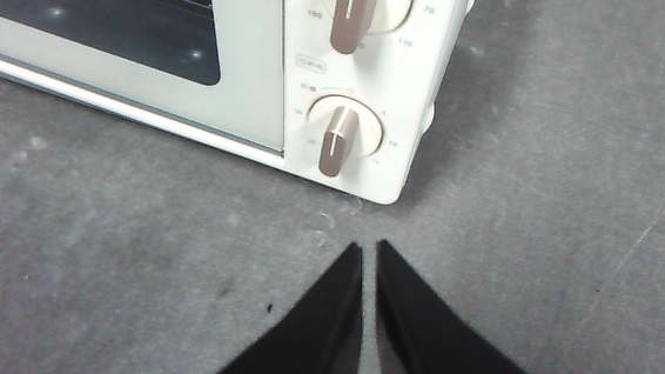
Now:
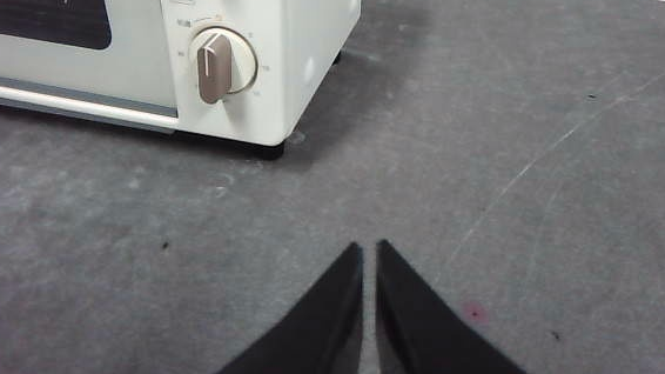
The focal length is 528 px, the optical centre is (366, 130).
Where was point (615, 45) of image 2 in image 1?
out of view
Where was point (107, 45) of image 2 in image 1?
[215, 82]
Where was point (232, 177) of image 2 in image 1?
[331, 217]
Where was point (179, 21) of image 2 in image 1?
[302, 84]
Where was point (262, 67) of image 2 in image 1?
[389, 142]
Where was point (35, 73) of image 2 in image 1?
[130, 88]
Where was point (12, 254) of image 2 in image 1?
[118, 307]
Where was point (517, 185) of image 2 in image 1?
[634, 258]
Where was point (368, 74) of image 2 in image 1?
[471, 75]
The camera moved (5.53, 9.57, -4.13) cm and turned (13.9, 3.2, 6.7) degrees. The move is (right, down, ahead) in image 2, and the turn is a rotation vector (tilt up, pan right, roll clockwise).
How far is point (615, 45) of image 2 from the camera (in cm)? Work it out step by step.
In image 1: out of view, so can't triangulate
Depth ≈ 53.4 cm
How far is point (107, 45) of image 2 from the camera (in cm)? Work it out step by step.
In image 1: (215, 82)
Lens distortion: small
With the camera's turn undone = (215, 82) rotated by (-13.9, -3.2, -6.7) degrees = (183, 231)
Shift in y = 231 − 45 = 186 px
Pixels from centre = 231 − 130 = 101 px
Depth = (focal length × move down − pixels from centre × move ahead) ÷ shift = (528 × 9.57 − 101 × (-4.13)) ÷ 186 = (5052.96 − (-417.13)) ÷ 186 = 5470.09 ÷ 186 = 29.4 cm
